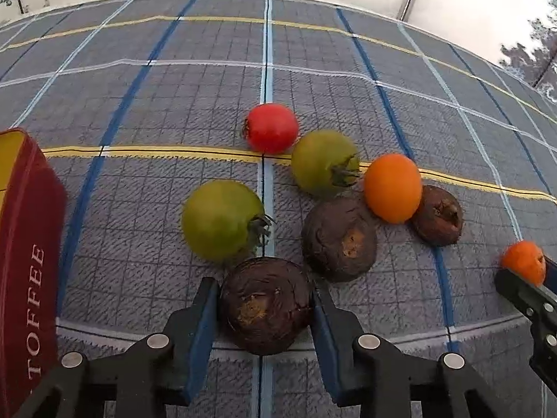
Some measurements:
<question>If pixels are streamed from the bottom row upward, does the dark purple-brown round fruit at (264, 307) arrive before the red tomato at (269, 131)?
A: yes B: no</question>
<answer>A</answer>
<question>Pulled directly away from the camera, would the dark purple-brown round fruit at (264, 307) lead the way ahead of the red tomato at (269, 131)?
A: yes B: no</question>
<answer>B</answer>
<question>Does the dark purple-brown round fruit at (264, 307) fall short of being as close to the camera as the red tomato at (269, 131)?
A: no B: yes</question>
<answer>A</answer>
